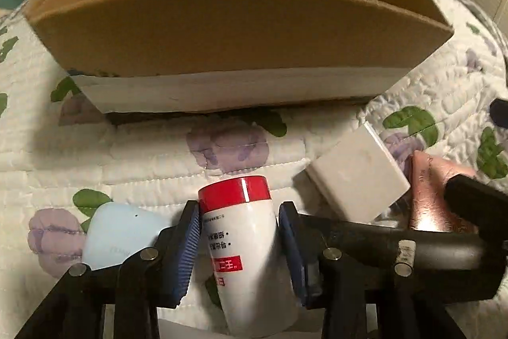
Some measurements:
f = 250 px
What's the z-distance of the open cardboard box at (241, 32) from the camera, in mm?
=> 88 mm.
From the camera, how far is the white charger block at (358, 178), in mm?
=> 128 mm.
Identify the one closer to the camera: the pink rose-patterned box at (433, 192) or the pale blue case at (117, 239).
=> The pale blue case.
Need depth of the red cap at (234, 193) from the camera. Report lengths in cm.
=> 10.5 cm.
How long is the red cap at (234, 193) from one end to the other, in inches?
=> 1.3 in.
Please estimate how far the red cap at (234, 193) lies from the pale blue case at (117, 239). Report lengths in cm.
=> 6.0 cm.
